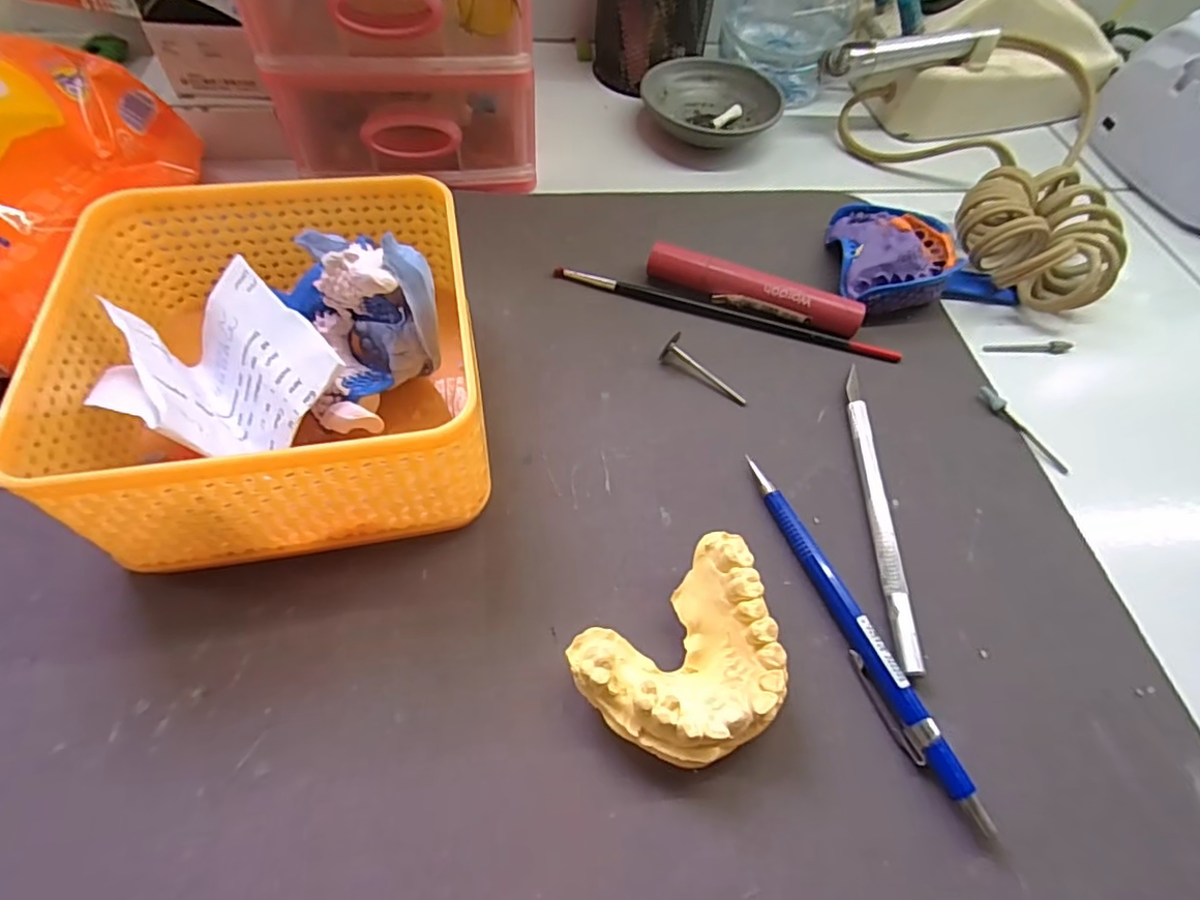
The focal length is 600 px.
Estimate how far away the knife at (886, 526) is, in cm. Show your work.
Edges: (848, 374), (914, 678)
Physical span across the line of sight ≈ 12.4 cm
Apparent span = √((914 - 848)² + (678 - 374)²) = 311 px
Distance from the camera = focal length · physical span / apparent span = 600 · 12.4 / 311 = 23.9 cm
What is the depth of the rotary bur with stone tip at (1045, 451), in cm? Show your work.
Edges: (979, 387), (1067, 475)
Physical span across the line of sight ≈ 5.5 cm
Apparent span = √((1067 - 979)² + (475 - 387)²) = 124 px
Distance from the camera = focal length · physical span / apparent span = 600 · 5.5 / 124 = 26.6 cm
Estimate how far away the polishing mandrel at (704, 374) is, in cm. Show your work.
Edges: (672, 335), (743, 407)
Physical span across the line of sight ≈ 4.5 cm
Apparent span = √((743 - 672)² + (407 - 335)²) = 101 px
Distance from the camera = focal length · physical span / apparent span = 600 · 4.5 / 101 = 26.7 cm
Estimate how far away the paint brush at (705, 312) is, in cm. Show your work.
Edges: (553, 270), (901, 360)
Physical span across the line of sight ≈ 17.7 cm
Apparent span = √((901 - 553)² + (360 - 270)²) = 359 px
Distance from the camera = focal length · physical span / apparent span = 600 · 17.7 / 359 = 29.6 cm
